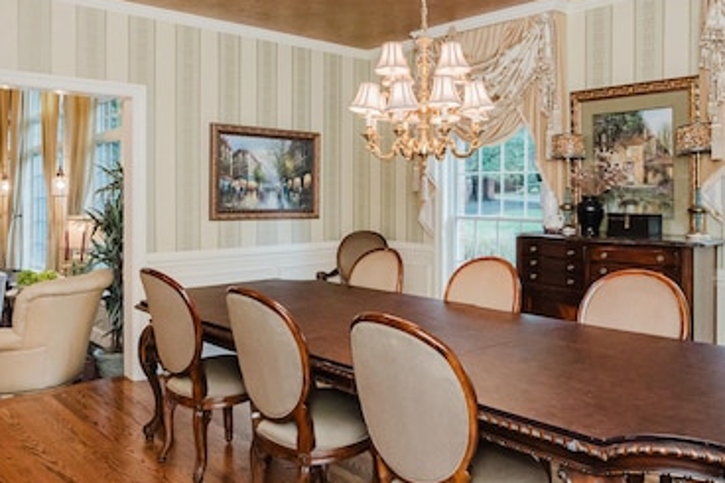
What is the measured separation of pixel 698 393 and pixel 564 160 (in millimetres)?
2691

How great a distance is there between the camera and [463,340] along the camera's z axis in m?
2.50

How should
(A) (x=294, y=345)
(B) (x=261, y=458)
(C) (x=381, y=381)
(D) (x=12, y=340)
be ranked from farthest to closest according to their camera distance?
(D) (x=12, y=340) > (B) (x=261, y=458) > (A) (x=294, y=345) > (C) (x=381, y=381)

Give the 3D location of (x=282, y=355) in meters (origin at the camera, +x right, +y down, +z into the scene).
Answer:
(-0.29, 0.41, 2.33)

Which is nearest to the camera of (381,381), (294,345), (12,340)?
(381,381)

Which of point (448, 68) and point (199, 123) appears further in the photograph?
point (199, 123)

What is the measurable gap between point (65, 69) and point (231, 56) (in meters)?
1.29

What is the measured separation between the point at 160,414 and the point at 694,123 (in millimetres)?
3466

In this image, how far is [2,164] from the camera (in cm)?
926

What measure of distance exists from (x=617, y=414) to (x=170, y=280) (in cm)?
201

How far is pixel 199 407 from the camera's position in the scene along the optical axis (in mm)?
2944

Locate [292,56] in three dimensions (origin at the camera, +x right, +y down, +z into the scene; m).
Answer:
(-0.61, -1.65, 5.37)

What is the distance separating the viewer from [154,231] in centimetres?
474

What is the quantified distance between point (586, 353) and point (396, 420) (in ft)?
2.62

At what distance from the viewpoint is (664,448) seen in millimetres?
1538

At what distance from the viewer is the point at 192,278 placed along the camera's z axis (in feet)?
16.3

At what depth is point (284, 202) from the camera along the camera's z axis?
5439mm

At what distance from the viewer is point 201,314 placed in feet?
10.3

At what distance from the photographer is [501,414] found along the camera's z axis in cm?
174

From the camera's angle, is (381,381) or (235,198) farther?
(235,198)

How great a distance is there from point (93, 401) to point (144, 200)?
4.65ft

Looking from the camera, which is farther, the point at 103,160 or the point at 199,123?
the point at 103,160

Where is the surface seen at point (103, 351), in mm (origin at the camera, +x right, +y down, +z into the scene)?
(-2246, 938, 5599)
